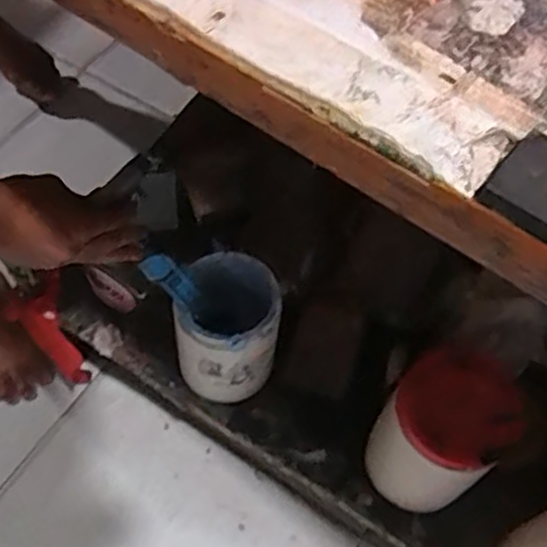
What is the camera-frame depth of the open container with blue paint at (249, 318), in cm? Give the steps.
Opposite edges: (226, 251), (226, 403)
Physical size across the view ≈ 15.3 cm
Apparent size = 403 - 251 = 152 px
Focal length ≈ 690 px
Distance from the camera = focal length · physical size / apparent size = 690 · 15.3 / 152 = 69.5 cm
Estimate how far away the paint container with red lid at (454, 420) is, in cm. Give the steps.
Opposite edges: (498, 364), (376, 490)
Physical size across the view ≈ 15.8 cm
Apparent size = √((498 - 376)² + (490 - 364)²) = 175 px
Distance from the camera = focal length · physical size / apparent size = 690 · 15.8 / 175 = 62.3 cm
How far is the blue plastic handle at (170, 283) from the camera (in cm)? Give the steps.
Opposite edges: (142, 259), (196, 305)
Physical size across the view ≈ 6.0 cm
Apparent size = √((196 - 142)² + (305 - 259)²) = 71 px
Distance from the camera = focal length · physical size / apparent size = 690 · 6.0 / 71 = 58.3 cm
